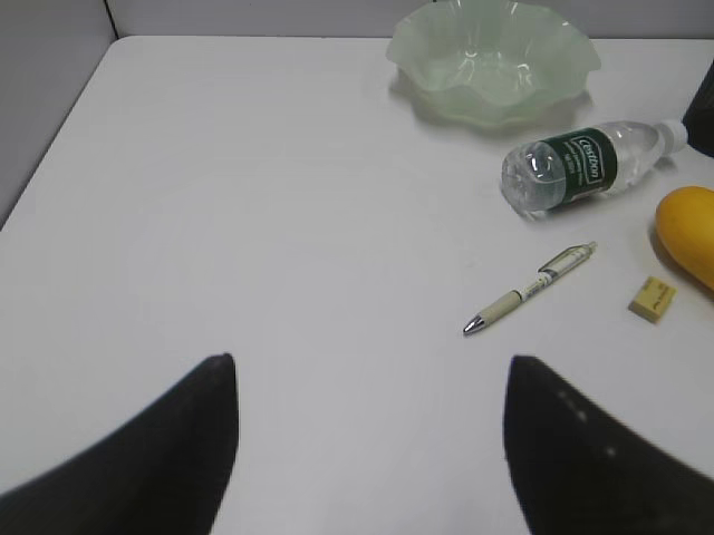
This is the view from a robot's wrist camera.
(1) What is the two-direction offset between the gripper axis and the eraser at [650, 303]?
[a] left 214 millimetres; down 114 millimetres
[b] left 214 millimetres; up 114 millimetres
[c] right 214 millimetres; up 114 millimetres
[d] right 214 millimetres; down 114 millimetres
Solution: d
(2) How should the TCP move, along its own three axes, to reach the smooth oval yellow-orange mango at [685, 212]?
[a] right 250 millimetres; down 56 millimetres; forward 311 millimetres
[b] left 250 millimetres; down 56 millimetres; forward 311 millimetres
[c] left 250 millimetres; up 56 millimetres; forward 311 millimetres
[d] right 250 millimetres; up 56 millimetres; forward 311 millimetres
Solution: a
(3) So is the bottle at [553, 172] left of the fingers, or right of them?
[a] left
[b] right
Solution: b
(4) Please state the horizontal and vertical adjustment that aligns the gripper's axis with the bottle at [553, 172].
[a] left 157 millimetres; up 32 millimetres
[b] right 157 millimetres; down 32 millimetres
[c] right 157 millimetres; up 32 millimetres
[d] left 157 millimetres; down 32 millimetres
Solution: b
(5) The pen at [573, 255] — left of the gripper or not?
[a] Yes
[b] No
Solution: b
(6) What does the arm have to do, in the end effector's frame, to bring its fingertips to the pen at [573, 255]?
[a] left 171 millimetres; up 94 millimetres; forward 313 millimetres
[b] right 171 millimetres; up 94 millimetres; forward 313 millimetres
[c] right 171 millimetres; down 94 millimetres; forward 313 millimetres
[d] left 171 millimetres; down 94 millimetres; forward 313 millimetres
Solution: c
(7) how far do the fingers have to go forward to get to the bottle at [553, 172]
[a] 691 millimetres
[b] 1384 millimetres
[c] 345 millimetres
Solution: c
